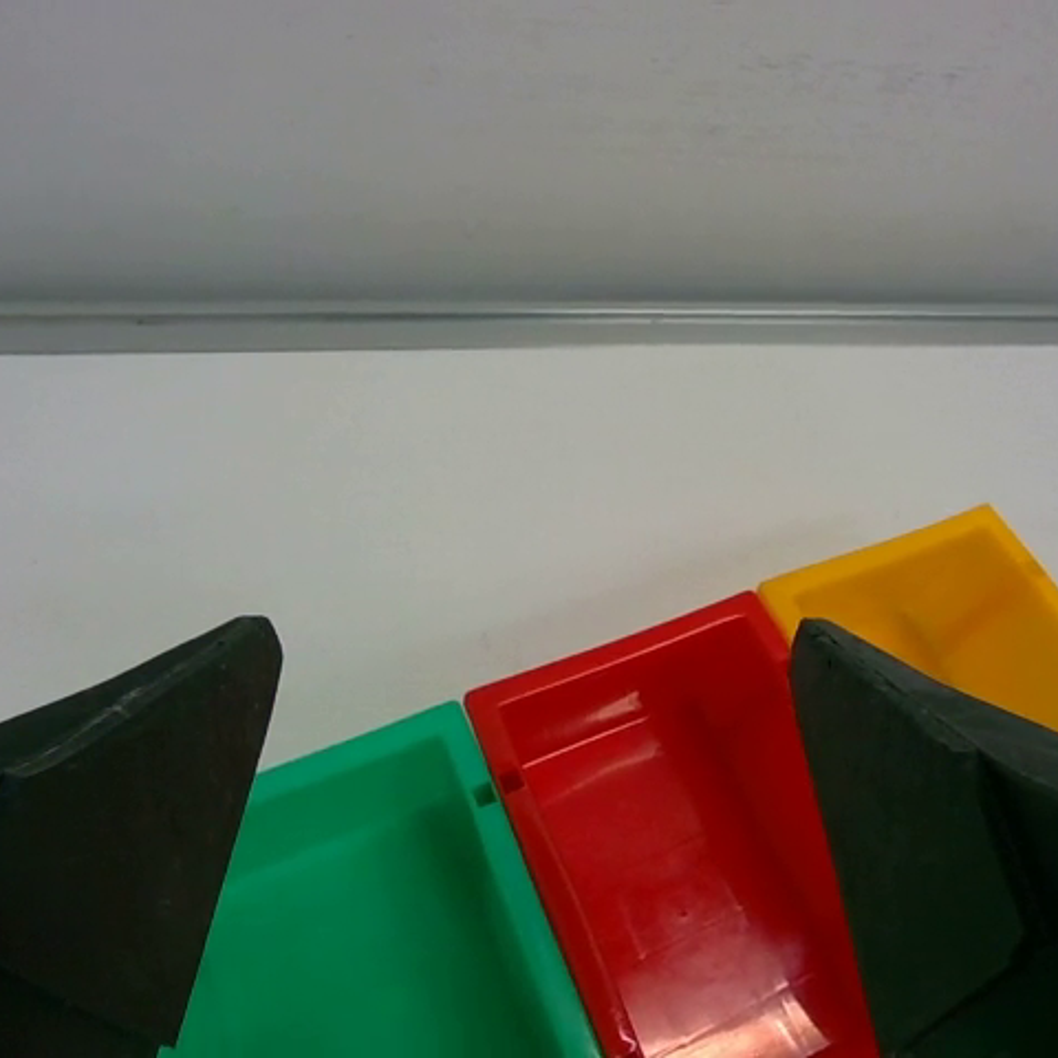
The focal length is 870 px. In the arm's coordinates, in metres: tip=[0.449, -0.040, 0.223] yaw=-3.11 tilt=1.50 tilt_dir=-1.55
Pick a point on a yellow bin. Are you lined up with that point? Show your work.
Yellow bin: pixel (951, 596)
Where the gripper would land if lowered straight down: (502, 855)
Error right in the image ≈ 0.198 m
Error up in the image ≈ 0.127 m
Image right, in the arm's axes = (cos(yaw), sin(yaw)) = (cos(-3.11), sin(-3.11)) = (-1.000, -0.032)
Image up, in the arm's axes = (-sin(yaw), cos(yaw)) = (0.032, -1.000)
Move = error right × image right + error up × image up = 0.198 × (-1.000, -0.032) + 0.127 × (0.032, -1.000) = (-0.194, -0.133) m
Target = tip + move = (0.449, -0.040) + (-0.194, -0.133) = (0.255, -0.173) m
Length of the move = √((-0.194)² + (-0.133)²) = 0.235 m
Lined up (within 0.02 m)? 0.235 ≥ 0.02, so no
